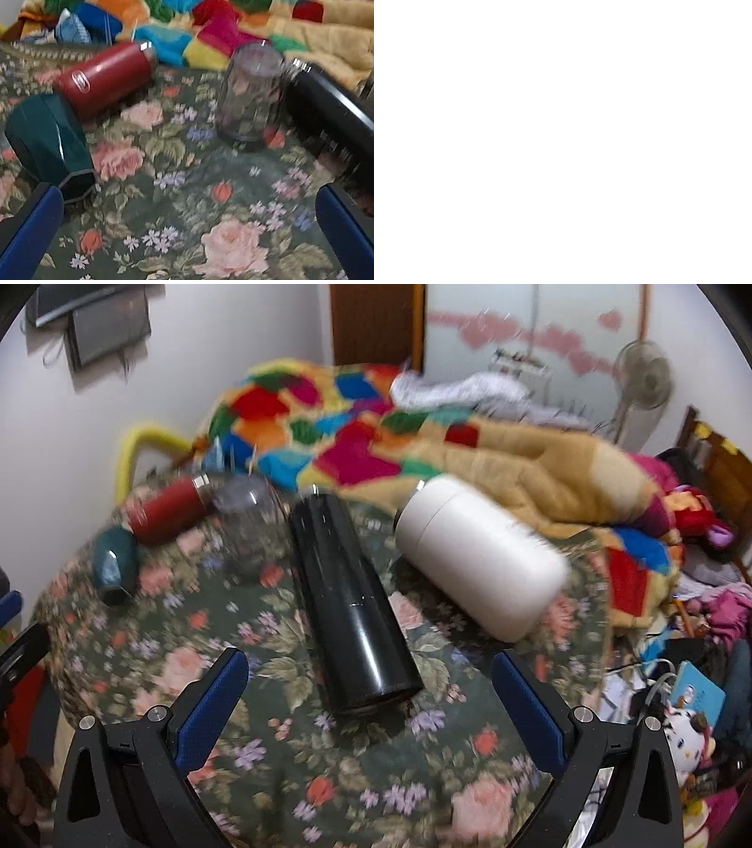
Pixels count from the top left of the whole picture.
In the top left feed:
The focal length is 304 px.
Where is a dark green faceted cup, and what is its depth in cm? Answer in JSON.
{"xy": [54, 142], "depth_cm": 23.1}
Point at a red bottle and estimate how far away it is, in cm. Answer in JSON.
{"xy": [107, 79], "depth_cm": 31.8}
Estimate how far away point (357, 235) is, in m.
0.076
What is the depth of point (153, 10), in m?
0.739
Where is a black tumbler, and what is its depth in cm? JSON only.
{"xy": [352, 132], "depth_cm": 25.8}
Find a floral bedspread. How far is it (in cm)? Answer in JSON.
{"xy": [219, 256], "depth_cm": 22.0}
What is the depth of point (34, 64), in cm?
58.5
